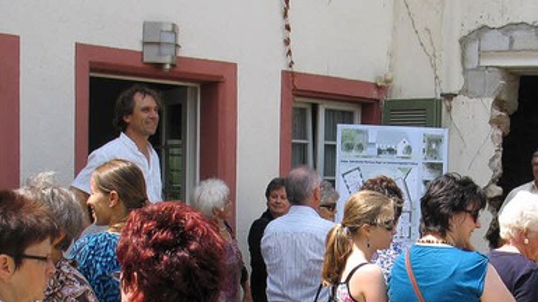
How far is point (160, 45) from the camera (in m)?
5.879
